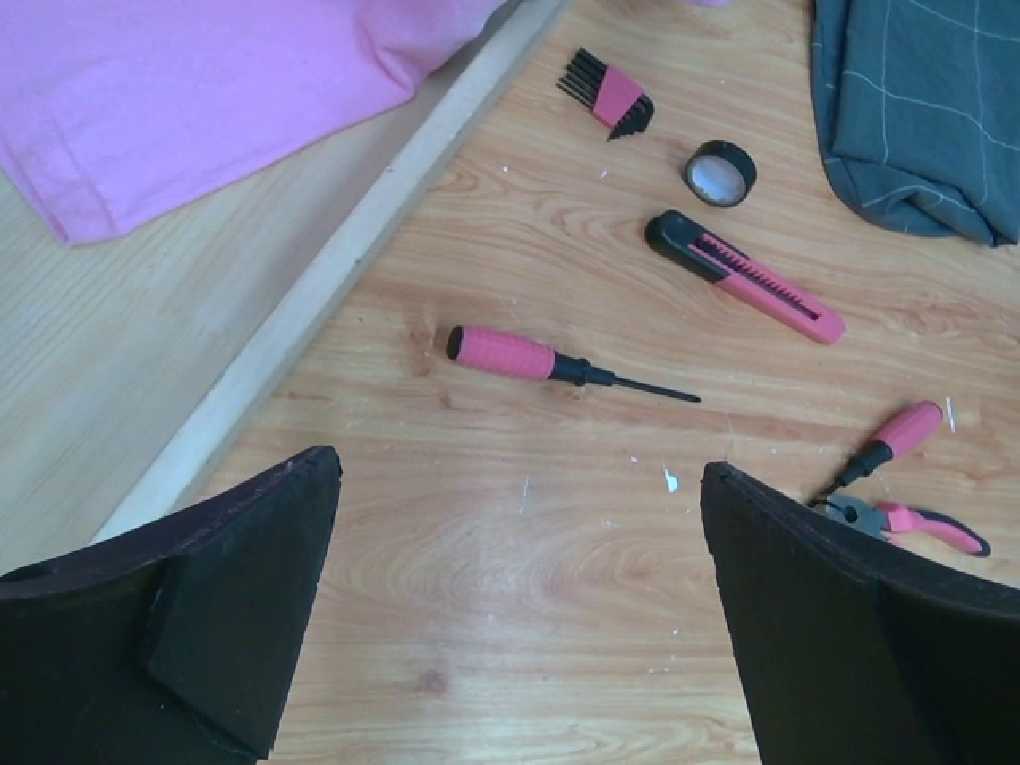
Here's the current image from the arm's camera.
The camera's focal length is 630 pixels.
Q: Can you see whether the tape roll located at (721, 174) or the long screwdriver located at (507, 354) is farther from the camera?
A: the tape roll
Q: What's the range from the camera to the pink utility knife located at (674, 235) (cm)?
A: 37.4 cm
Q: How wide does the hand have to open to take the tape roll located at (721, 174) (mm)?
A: 40 mm
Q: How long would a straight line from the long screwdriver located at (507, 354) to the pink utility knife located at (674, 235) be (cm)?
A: 13.4 cm
